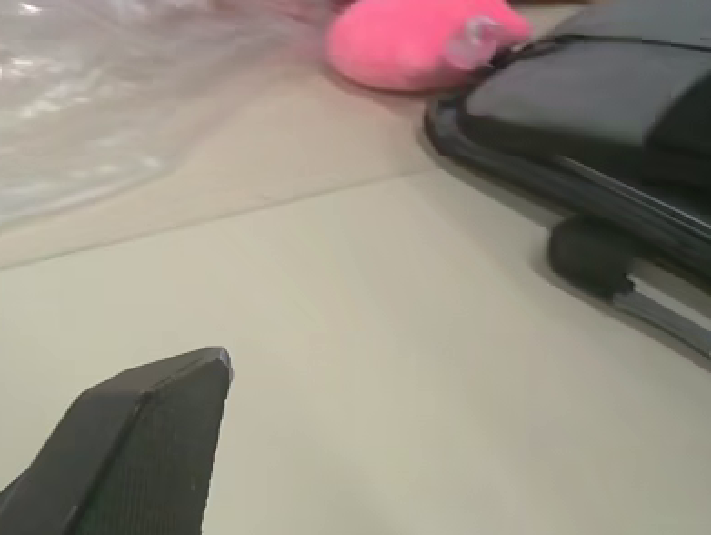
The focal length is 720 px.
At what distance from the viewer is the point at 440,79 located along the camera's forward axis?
386 mm

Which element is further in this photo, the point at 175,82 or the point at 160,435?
the point at 175,82

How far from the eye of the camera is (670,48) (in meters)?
0.34

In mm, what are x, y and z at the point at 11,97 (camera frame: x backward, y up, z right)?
(-301, 69, -139)

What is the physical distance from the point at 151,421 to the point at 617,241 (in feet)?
0.82

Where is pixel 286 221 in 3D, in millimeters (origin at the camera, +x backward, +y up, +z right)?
(-308, 20, -29)

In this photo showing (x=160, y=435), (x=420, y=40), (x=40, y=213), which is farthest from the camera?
(x=420, y=40)

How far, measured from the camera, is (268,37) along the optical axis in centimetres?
37.8

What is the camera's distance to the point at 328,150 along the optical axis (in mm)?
352

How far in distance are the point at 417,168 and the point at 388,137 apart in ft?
0.09

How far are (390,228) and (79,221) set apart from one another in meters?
0.12

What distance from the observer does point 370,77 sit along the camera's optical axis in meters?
0.39

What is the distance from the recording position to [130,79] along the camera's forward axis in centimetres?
32.3

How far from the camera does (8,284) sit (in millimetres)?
261

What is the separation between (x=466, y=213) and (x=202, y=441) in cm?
24.9

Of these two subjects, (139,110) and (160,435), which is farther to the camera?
(139,110)

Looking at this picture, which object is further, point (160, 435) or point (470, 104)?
point (470, 104)

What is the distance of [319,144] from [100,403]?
28.8 centimetres

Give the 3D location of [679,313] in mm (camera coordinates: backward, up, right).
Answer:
(-271, -18, 127)

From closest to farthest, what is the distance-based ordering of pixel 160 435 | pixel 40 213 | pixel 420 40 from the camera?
pixel 160 435 → pixel 40 213 → pixel 420 40

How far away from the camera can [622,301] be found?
27.4 cm

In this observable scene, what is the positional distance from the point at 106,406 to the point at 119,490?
0.43 inches

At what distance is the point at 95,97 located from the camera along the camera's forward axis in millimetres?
316
